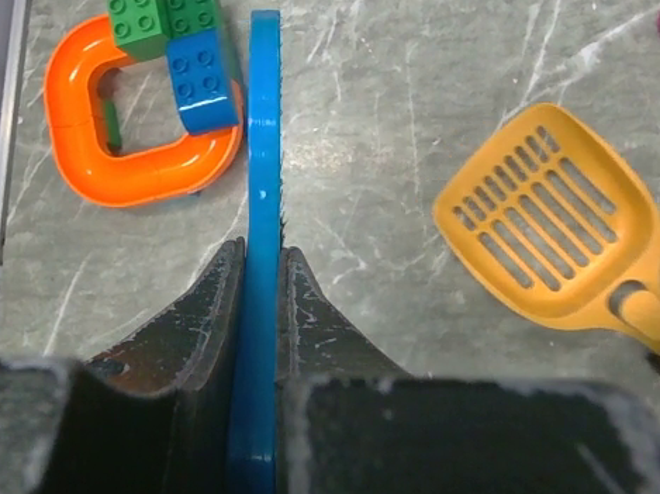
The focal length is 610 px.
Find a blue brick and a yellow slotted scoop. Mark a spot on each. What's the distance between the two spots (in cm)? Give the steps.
Blue brick: at (200, 82), depth ≈ 36.2 cm
Yellow slotted scoop: at (542, 216), depth ≈ 35.8 cm
Offset across the image ≈ 21.7 cm
Depth offset = 36.2 − 35.8 = 0.4 cm
Straight-line distance = √(offset across the image² + depth offset²) = √(21.7² + 0.4²) = 21.7 cm
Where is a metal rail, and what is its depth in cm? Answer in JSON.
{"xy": [6, 124], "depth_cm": 46.2}
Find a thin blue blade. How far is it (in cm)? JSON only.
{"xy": [263, 124], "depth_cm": 14.5}
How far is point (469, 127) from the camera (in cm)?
39.0
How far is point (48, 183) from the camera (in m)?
0.440
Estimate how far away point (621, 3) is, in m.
0.379
